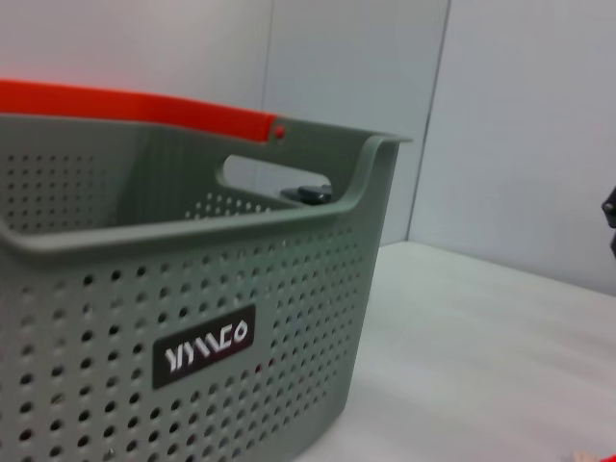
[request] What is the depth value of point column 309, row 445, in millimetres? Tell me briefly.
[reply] I'd estimate 366 millimetres.
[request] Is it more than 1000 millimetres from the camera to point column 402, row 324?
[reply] Nope.
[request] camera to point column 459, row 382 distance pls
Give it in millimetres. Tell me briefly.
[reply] About 482 millimetres from the camera.
